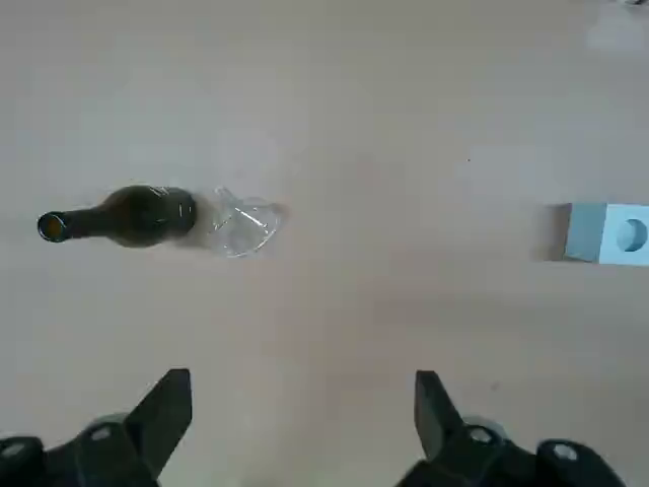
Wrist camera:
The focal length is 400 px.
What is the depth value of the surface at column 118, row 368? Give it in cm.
About 68.5 centimetres
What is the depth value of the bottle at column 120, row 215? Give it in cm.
About 46.1 centimetres
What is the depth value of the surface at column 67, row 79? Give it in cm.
About 62.6 centimetres
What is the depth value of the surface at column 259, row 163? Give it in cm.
About 64.5 centimetres
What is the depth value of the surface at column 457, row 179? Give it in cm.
About 65.1 centimetres
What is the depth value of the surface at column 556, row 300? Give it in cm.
About 67.8 centimetres
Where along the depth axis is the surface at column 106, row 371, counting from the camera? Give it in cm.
About 68.6 centimetres
